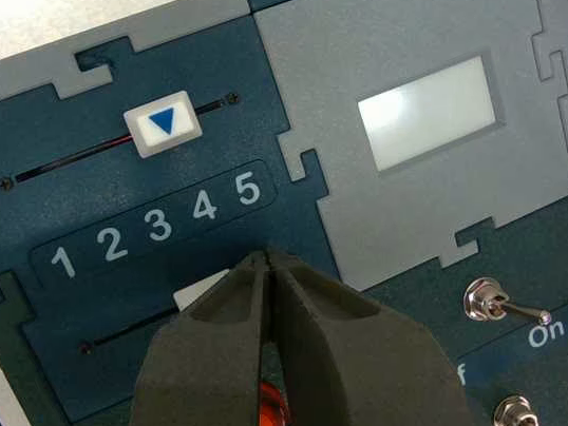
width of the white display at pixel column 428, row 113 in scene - 2.5 cm
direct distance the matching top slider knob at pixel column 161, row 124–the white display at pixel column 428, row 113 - 9.2 cm
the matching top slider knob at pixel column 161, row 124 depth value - 12.2 cm
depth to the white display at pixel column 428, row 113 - 15.6 cm
